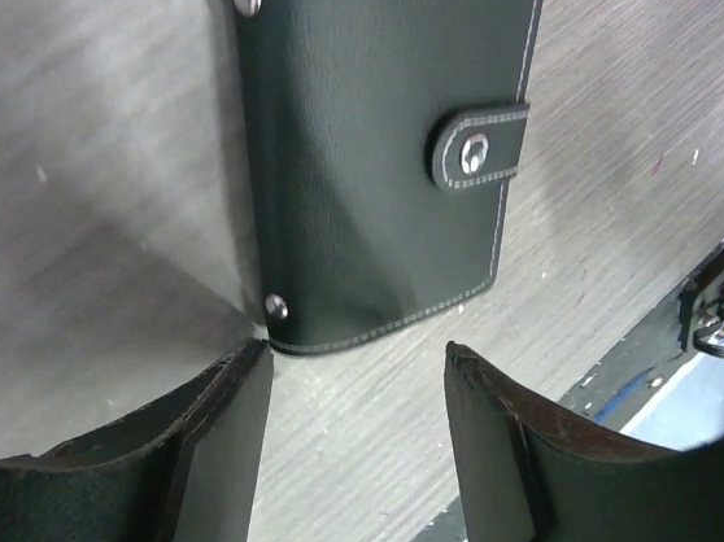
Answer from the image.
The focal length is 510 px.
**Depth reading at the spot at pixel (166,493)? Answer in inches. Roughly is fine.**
Maybe 3 inches.

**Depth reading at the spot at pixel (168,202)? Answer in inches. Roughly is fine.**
Maybe 5 inches.

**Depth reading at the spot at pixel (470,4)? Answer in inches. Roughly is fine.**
Maybe 5 inches.

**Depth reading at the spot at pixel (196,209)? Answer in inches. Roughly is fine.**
Maybe 5 inches.

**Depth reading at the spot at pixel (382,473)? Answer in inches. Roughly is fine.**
Maybe 9 inches.

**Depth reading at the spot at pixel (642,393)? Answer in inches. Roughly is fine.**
Maybe 15 inches.

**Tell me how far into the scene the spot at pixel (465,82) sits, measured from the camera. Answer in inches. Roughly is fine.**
Somewhere near 5 inches.

